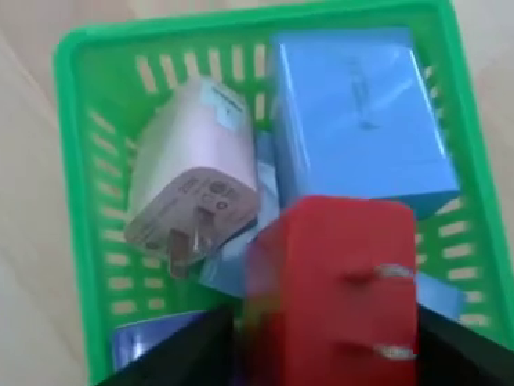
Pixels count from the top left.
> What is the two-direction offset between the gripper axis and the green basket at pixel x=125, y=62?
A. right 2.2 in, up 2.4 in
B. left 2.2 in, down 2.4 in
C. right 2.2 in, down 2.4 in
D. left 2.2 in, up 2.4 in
D
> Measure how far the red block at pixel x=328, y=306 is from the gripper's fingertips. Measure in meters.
0.027 m.
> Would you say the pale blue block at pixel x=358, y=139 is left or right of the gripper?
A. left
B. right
B
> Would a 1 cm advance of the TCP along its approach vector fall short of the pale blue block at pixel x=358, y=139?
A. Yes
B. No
A
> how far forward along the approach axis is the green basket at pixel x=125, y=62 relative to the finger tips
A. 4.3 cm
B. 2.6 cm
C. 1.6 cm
A
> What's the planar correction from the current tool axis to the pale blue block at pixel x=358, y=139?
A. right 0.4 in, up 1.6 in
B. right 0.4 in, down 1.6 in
A
